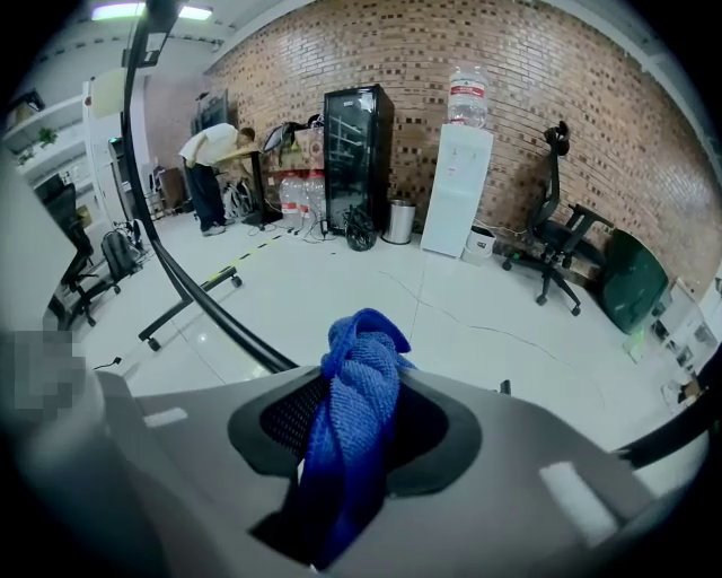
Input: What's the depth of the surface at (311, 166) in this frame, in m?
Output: 1.012 metres
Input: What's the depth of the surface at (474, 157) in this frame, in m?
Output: 0.663 metres
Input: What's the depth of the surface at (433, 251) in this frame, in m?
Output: 1.084 metres
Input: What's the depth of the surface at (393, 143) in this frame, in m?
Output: 1.039 metres
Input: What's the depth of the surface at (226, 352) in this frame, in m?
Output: 0.486 metres
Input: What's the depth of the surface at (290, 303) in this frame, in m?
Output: 0.688 metres
